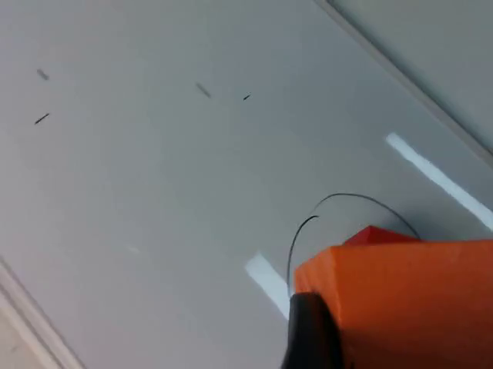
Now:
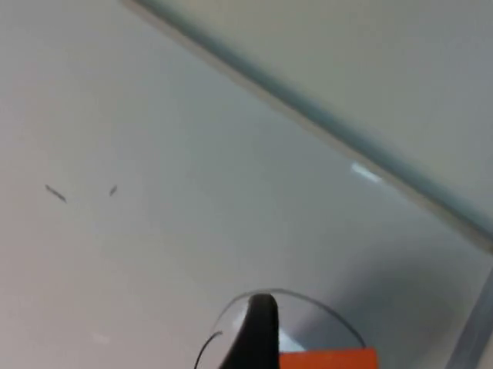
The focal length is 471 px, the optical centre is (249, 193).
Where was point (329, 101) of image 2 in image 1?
[416, 62]
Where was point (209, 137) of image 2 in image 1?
[316, 72]
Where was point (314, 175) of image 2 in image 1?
[397, 119]
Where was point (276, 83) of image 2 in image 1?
[375, 39]
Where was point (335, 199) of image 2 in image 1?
[411, 141]
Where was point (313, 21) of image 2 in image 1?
out of view
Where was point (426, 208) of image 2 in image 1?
[481, 162]
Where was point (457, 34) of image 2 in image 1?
out of view
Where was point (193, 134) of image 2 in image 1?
[304, 67]
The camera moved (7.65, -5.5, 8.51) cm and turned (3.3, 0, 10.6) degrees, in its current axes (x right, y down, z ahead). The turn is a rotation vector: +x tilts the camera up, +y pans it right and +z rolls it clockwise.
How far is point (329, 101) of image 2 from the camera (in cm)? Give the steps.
Match in image 1: (416, 62)
Lens distortion: small
With the camera's turn undone = (416, 62) rotated by (-3.3, 0, -10.6) degrees = (389, 63)
Parallax in x = 389 − 329 = 60 px
Pixels from centre = 389 − 249 = 140 px
Depth = (focal length × move right − pixels from centre × move ahead) / parallax = (471 × 7.65 − 140 × 8.51) / 60 = (3603.15 − 1191.4) / 60 = 2411.75 / 60 = 40.2 cm
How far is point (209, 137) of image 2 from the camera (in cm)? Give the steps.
Match in image 1: (316, 72)
Lens distortion: small
With the camera's turn undone = (316, 72) rotated by (-3.3, 0, -10.6) degrees = (294, 90)
Parallax in x = 294 − 209 = 85 px
Pixels from centre = 294 − 249 = 45 px
Depth = (focal length × move right − pixels from centre × move ahead) / parallax = (471 × 7.65 − 45 × 8.51) / 85 = (3603.15 − 382.95) / 85 = 3220.2 / 85 = 37.9 cm
